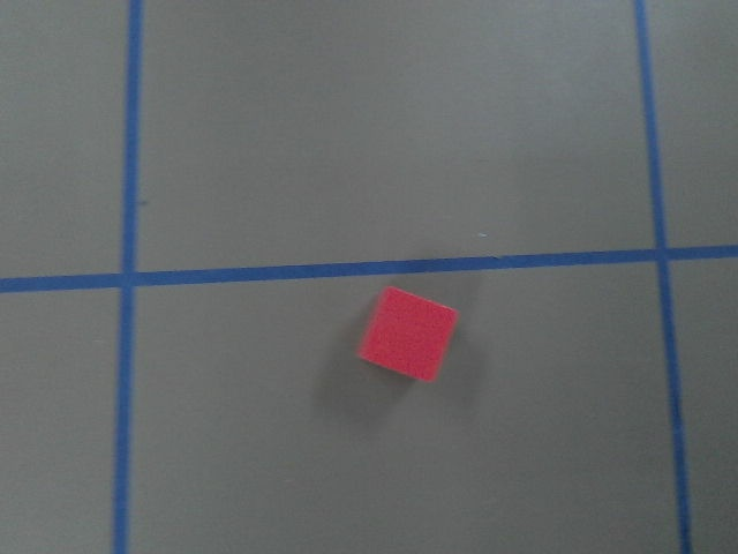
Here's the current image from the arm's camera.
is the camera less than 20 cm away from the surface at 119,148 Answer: no
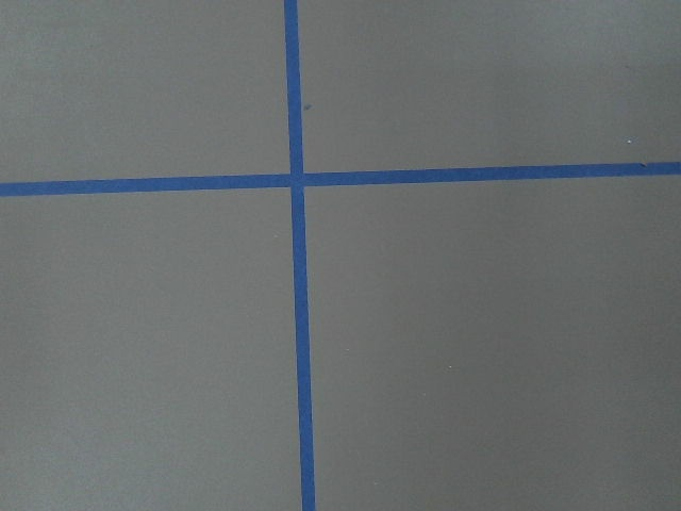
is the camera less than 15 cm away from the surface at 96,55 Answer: no
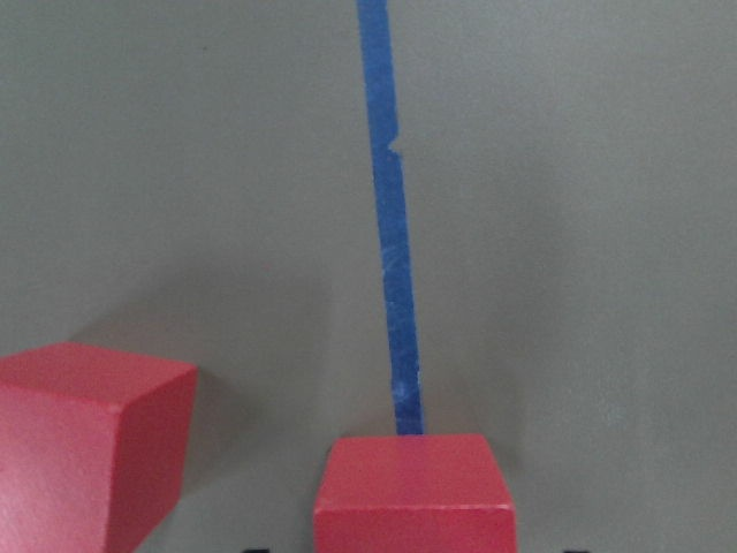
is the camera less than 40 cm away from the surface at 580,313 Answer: yes
